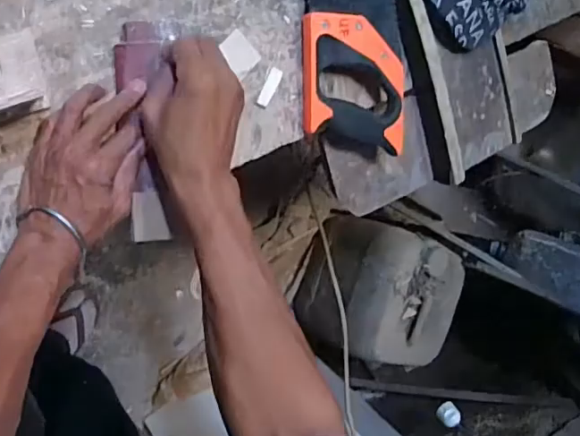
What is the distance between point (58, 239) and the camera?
41.4 centimetres

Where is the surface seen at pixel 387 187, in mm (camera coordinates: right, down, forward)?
(119, -35, 655)

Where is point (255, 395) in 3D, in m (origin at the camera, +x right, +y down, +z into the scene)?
(-0.020, 0.124, 0.375)

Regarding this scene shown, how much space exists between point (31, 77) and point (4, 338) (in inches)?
8.88

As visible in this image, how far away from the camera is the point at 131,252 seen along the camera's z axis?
1.231 meters

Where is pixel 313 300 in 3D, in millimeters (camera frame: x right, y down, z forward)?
(63, 201, 1344)

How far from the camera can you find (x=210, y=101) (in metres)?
0.408

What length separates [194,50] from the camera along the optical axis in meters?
0.417

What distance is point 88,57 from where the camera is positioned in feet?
1.468

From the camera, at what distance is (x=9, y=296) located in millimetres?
355

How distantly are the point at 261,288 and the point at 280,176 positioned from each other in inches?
36.63

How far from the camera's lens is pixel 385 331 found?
3.797 ft

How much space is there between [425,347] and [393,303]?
0.167m

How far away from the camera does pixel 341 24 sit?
1.757 feet

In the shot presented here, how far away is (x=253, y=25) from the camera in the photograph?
1.715ft
